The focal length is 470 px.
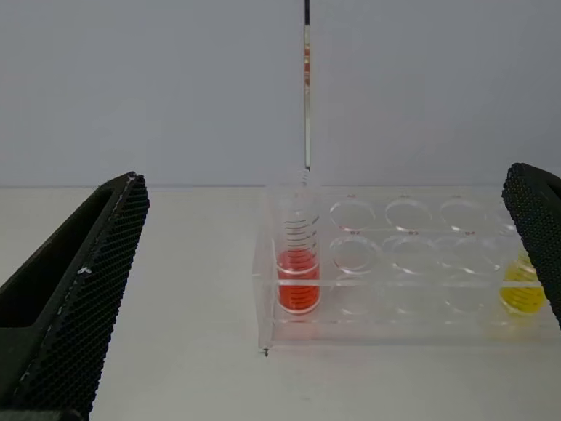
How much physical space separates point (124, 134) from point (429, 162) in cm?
27.7

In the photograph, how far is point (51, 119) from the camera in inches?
16.45

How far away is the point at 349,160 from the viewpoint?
1.415ft

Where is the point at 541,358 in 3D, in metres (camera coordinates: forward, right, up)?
(0.307, 0.171, -0.097)

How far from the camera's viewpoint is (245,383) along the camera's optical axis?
0.994ft

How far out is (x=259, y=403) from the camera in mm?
293

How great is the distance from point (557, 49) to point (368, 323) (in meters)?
0.255

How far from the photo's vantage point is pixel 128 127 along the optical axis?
0.419 m

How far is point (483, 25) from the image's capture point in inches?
13.61

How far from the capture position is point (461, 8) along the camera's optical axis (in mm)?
338

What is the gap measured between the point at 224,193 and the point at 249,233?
61mm

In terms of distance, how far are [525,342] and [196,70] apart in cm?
31.3

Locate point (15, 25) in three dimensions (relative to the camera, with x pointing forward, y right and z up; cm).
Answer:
(36.4, -20.4, 14.2)

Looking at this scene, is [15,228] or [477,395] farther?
[15,228]

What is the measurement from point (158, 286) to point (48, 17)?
22.1cm

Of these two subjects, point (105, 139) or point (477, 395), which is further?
point (105, 139)

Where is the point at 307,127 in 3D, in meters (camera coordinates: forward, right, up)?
(0.410, 0.024, 0.072)

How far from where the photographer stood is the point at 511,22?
0.343 meters

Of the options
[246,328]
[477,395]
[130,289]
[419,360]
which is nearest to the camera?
[477,395]

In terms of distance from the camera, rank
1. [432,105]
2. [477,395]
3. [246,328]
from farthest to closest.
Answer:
[432,105] → [246,328] → [477,395]

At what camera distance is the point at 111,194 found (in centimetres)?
11.2

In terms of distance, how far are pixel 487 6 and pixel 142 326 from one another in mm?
339

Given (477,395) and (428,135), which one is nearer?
(477,395)
